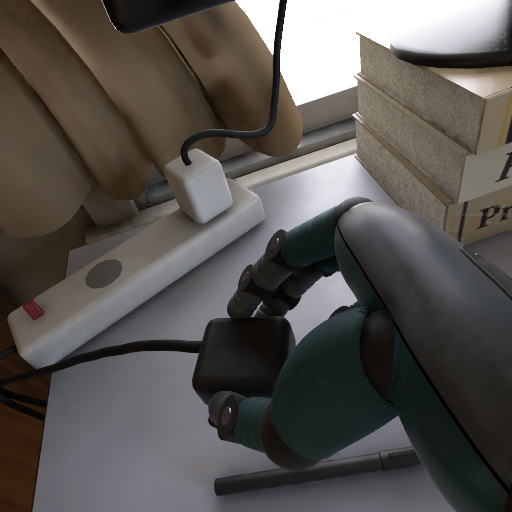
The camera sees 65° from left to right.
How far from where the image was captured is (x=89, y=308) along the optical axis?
0.323 meters

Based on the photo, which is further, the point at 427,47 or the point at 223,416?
the point at 427,47

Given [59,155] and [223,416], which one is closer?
[223,416]

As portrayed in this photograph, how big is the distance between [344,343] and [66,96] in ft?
1.226

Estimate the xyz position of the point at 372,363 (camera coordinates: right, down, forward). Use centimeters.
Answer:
(2.7, 2.5, 9.3)

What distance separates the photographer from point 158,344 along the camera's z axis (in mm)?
215

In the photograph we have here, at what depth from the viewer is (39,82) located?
0.362 metres

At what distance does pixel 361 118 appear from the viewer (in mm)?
393

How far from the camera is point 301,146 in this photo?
0.570m

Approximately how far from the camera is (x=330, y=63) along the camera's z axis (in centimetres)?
361.7

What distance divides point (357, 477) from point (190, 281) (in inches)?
8.12

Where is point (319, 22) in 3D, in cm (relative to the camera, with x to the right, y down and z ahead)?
(70.5, -259.3, 445.4)

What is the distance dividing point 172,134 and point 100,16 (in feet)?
0.382

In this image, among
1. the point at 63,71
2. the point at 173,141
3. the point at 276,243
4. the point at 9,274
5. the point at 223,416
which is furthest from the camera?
the point at 9,274

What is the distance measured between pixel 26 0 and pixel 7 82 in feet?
0.243

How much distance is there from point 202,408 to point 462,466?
0.749 feet

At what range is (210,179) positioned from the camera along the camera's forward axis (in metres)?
0.340

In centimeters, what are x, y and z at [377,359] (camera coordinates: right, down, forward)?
(2.8, 2.4, 9.2)

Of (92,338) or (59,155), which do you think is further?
(59,155)

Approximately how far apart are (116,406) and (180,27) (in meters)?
0.324

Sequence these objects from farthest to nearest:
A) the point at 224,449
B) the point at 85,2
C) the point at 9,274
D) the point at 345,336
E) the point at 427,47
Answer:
the point at 9,274, the point at 85,2, the point at 427,47, the point at 224,449, the point at 345,336

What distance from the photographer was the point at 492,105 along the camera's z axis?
0.234 meters

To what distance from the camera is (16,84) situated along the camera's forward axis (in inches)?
14.78
